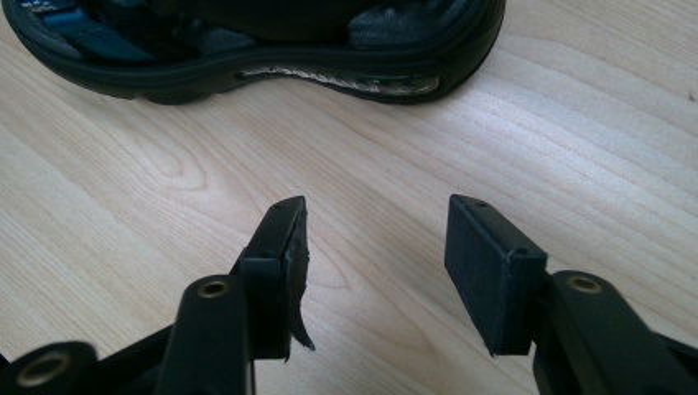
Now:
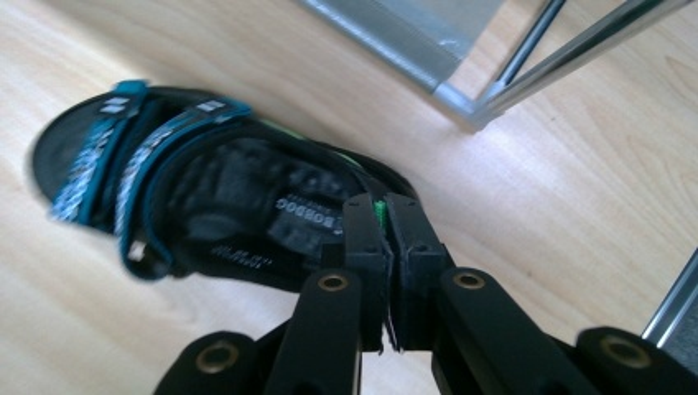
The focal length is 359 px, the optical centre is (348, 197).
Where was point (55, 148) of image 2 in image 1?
out of view
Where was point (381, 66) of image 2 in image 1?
out of view
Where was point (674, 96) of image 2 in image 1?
out of view
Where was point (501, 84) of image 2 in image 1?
out of view
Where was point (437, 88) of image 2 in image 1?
out of view
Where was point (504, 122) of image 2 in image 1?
out of view
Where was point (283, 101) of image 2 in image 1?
out of view
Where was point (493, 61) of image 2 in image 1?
out of view
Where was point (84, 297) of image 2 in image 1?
[90, 164]
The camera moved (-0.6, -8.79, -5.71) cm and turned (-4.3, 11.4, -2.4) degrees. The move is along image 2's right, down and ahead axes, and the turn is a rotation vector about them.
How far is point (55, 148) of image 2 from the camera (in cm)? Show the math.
Same point in image 1: out of view, so can't triangulate
Depth ≈ 15.8 cm
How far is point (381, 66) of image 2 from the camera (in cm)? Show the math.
Same point in image 1: out of view, so can't triangulate
Depth ≈ 21.0 cm
